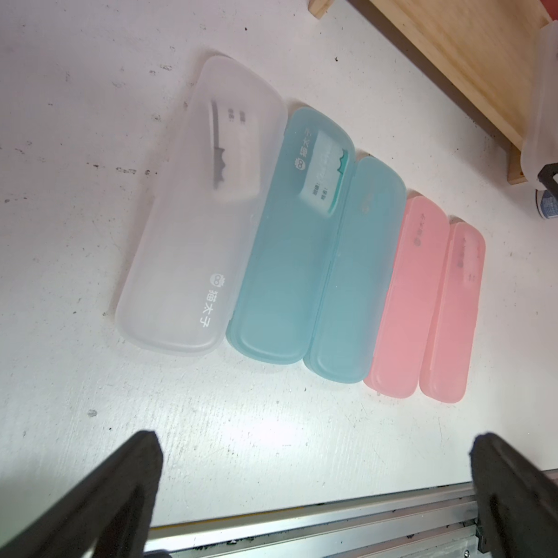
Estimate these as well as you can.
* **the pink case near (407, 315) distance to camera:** 364 mm.
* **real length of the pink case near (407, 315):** 223 mm.
